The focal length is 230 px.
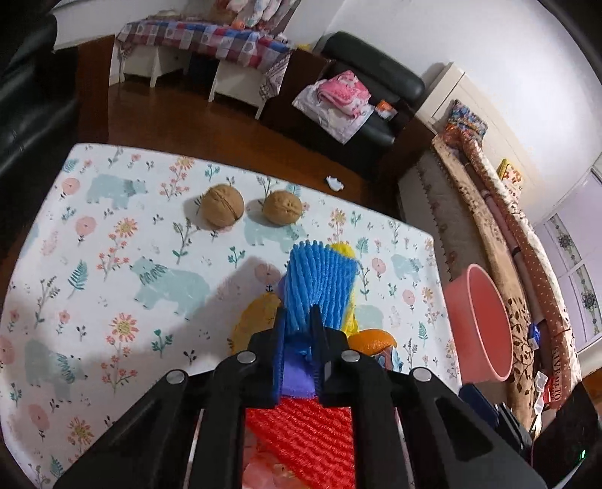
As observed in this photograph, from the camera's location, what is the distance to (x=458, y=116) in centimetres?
122.4

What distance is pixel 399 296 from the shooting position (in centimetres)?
25.5

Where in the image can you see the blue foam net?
(320, 286)

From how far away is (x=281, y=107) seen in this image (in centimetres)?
112.8

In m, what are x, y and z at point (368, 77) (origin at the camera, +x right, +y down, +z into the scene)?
(0.485, -1.249, 1.222)

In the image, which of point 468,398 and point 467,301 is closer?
point 468,398

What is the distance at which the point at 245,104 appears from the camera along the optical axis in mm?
1283

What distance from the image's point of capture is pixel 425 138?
1061mm

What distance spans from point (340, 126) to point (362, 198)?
419mm

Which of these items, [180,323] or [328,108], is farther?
[328,108]

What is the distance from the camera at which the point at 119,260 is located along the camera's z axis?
0.465 ft

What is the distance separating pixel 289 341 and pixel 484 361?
0.295 m

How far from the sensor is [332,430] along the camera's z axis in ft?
0.349

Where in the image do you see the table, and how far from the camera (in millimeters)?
(113, 263), 138 millimeters

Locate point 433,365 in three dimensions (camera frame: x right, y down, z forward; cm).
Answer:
(16.3, 13.4, 22.5)

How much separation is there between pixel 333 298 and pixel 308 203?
13.9 cm

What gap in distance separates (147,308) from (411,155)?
1427 millimetres

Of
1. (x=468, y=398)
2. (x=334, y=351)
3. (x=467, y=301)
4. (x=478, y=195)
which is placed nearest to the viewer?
(x=334, y=351)

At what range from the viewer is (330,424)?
0.362ft
